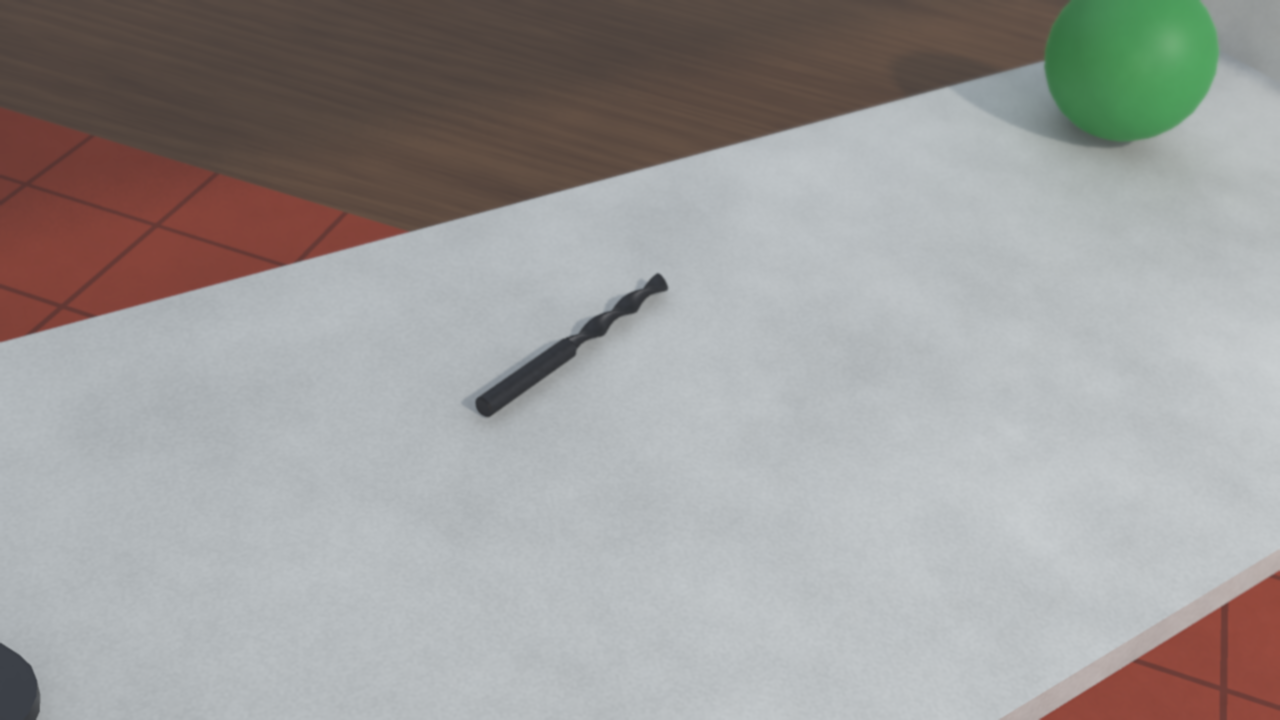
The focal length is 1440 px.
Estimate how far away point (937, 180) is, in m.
0.354
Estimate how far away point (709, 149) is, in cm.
37.1
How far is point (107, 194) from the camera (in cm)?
32.2
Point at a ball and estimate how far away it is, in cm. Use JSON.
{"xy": [1130, 65], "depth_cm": 35.3}
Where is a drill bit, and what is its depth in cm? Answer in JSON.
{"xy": [563, 350], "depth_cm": 27.8}
